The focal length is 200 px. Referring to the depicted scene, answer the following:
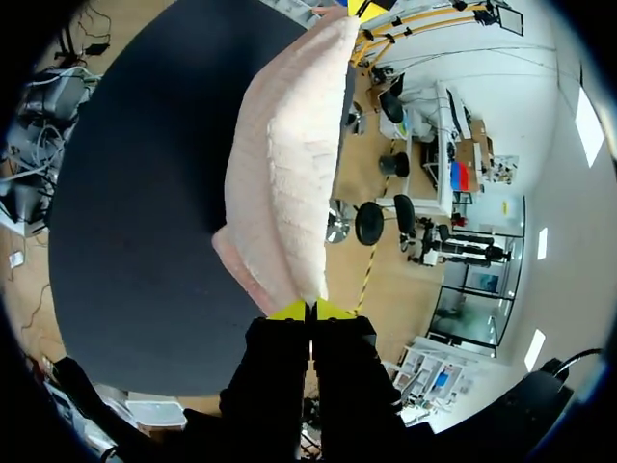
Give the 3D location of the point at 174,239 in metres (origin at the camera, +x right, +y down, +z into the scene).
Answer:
(-0.265, 0.019, 0.320)

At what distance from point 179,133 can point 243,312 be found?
0.409 metres

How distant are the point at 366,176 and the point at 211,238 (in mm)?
1698

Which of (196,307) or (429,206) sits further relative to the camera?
(429,206)

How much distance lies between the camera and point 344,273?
1751mm

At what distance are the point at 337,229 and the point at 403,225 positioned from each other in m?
0.502

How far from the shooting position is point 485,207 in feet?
10.887

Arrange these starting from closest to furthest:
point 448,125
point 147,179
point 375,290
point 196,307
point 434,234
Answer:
point 147,179, point 196,307, point 448,125, point 375,290, point 434,234

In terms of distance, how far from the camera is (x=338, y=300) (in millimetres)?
1741

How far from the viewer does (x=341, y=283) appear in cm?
174.1

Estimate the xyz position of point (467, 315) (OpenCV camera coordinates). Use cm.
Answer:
(339.9, 190.6, 323.3)

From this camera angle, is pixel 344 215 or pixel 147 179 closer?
pixel 147 179

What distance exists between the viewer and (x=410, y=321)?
9.760ft

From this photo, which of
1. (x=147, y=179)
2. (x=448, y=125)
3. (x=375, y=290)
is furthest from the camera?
(x=375, y=290)

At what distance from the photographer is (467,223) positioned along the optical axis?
3707 millimetres

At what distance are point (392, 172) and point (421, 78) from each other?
1280 mm

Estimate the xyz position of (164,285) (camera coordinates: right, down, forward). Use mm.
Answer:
(-292, 108, 309)

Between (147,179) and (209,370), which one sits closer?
(147,179)

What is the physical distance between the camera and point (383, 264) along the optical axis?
7.048 feet

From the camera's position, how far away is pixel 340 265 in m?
1.715

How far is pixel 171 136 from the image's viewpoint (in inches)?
11.43

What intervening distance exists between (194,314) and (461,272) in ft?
16.414

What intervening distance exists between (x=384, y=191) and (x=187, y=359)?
209.9 cm
